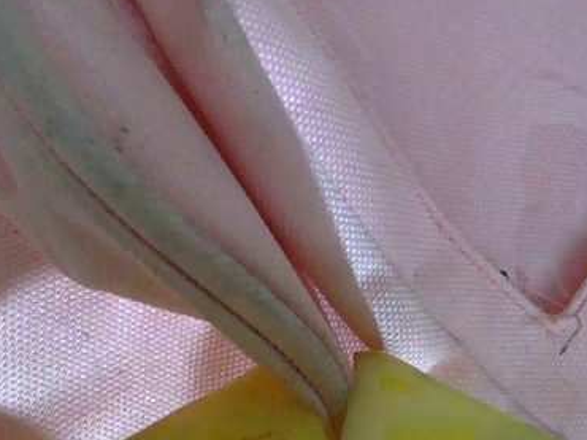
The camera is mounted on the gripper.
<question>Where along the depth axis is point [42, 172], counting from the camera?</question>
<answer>8.3 cm.</answer>
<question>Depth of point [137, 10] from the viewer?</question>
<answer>9.5 cm.</answer>
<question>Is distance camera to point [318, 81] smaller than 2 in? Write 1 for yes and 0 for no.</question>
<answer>0</answer>
